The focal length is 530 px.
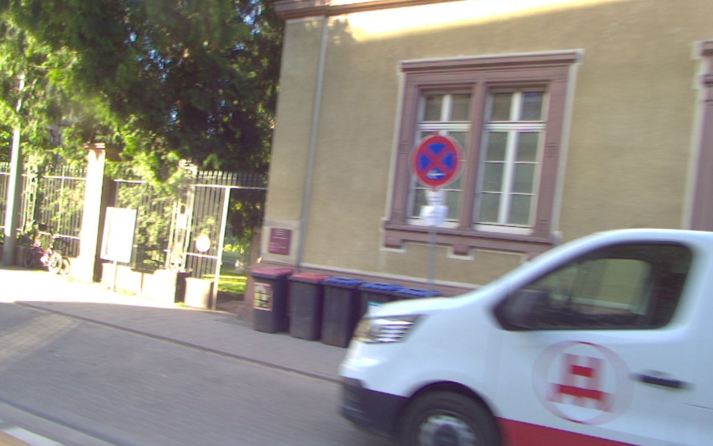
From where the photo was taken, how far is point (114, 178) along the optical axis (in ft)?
40.3

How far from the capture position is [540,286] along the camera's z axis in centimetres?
364

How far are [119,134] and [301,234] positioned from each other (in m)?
6.96

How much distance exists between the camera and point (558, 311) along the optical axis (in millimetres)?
3591

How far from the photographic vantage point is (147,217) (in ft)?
41.2

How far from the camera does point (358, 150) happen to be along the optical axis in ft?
31.2

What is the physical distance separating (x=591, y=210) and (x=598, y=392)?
504cm

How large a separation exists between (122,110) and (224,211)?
9.81 ft

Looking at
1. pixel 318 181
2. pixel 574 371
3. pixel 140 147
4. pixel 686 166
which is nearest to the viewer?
pixel 574 371

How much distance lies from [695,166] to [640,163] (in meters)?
0.63

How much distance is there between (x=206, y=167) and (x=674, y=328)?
32.8 ft

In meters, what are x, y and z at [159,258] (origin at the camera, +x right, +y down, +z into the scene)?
(-4.48, 0.76, 11.74)

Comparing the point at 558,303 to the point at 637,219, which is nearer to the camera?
the point at 558,303

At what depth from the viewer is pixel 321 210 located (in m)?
9.70

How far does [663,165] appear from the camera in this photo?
7723 millimetres

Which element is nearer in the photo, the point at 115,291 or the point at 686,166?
the point at 686,166

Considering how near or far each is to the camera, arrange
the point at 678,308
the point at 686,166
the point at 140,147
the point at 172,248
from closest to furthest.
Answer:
the point at 678,308 → the point at 686,166 → the point at 140,147 → the point at 172,248

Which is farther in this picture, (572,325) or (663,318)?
(663,318)

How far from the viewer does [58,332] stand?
23.6 ft

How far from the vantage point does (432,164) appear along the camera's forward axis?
639 centimetres

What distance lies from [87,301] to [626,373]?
968cm

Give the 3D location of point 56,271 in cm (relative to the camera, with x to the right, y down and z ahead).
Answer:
(-770, 119, 1303)

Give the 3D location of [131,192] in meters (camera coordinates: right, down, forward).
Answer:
(-5.40, -0.70, 12.45)
